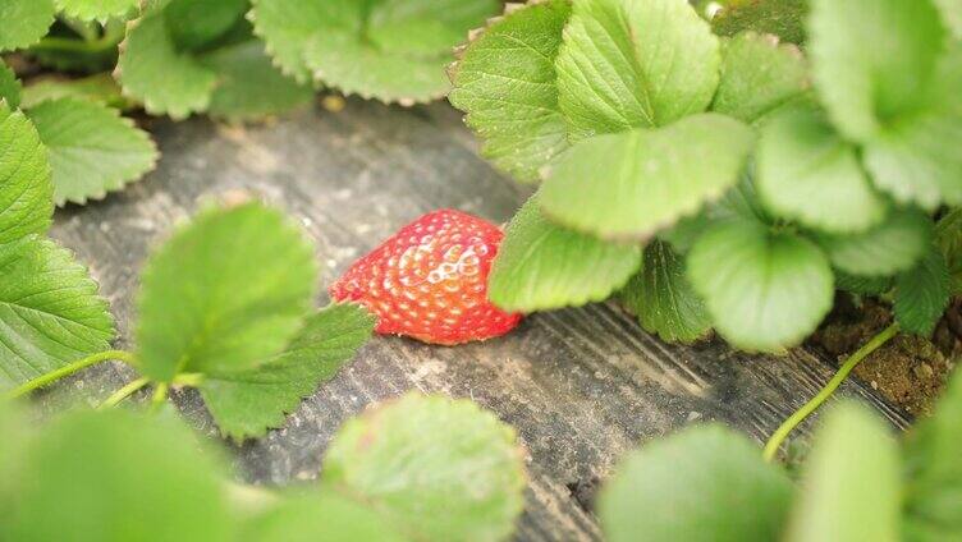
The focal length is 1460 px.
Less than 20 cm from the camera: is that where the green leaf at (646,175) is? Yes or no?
no

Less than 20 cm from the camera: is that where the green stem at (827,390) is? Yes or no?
no

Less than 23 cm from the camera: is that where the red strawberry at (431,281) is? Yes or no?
no

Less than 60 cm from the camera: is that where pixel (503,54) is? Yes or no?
yes

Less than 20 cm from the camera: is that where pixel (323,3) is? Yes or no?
no

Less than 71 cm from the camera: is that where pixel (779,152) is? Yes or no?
yes

